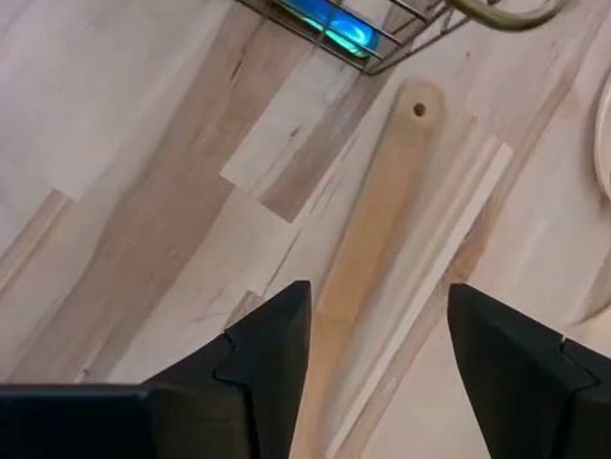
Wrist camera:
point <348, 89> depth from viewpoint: 224 millimeters.
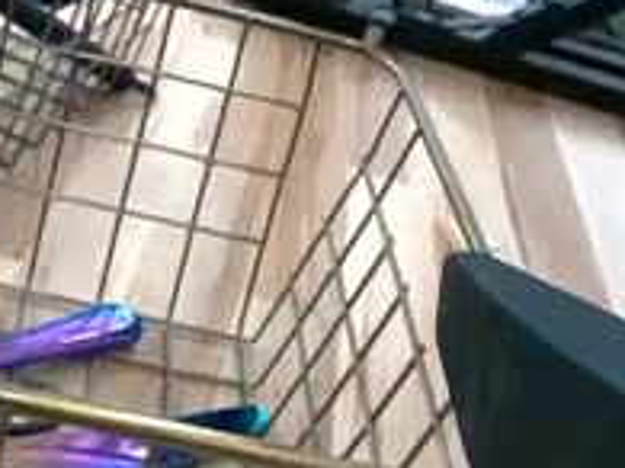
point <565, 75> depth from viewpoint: 783 millimeters.
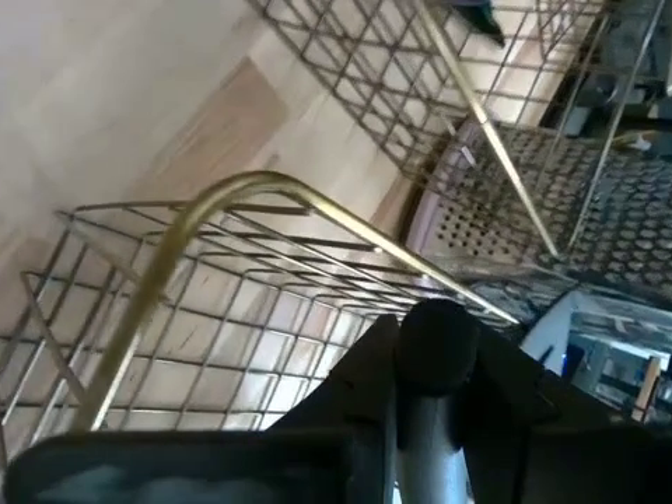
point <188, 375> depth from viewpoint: 235 millimeters.
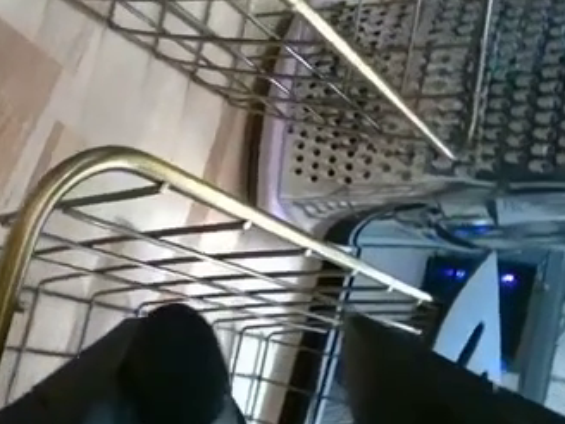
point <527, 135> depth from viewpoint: 258 millimeters.
